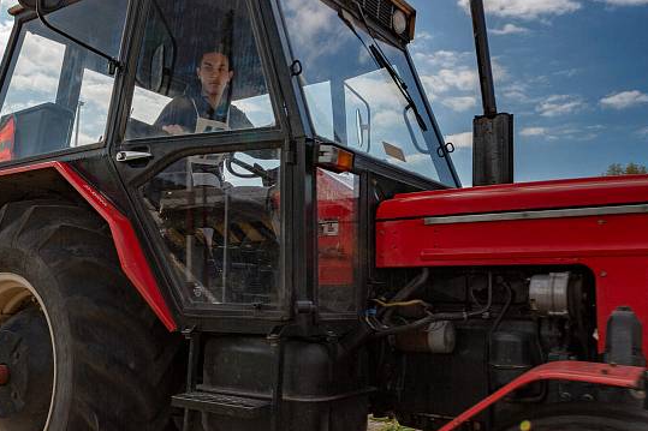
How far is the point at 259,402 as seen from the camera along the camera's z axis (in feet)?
8.18

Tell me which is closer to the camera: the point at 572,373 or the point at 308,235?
the point at 572,373

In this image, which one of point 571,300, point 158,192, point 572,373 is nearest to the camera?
point 572,373

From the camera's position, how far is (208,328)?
2.67 m

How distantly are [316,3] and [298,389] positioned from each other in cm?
164

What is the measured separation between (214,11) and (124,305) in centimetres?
126

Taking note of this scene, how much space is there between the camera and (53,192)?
3.36 meters

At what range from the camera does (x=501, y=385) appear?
2.54 meters

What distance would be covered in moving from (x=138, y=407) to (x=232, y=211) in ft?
2.74

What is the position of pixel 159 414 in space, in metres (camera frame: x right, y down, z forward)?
(-0.65, 0.78, 2.72)

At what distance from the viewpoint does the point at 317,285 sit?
257 cm

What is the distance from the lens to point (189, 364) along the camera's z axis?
2.68 m

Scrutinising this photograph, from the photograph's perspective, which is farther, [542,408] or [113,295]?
[113,295]

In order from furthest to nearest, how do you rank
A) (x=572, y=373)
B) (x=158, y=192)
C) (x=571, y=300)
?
1. (x=158, y=192)
2. (x=571, y=300)
3. (x=572, y=373)

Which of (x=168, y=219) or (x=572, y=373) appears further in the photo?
(x=168, y=219)

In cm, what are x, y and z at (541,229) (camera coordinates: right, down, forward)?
(77, 5, 246)

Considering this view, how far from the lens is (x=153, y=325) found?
283 cm

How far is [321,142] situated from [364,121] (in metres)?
0.72

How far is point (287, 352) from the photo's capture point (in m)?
2.49

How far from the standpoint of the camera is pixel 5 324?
10.1 ft

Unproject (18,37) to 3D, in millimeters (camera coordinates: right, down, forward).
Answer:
(-1654, -964, 3715)

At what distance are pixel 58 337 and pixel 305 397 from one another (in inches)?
40.8

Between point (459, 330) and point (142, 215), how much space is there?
1358mm
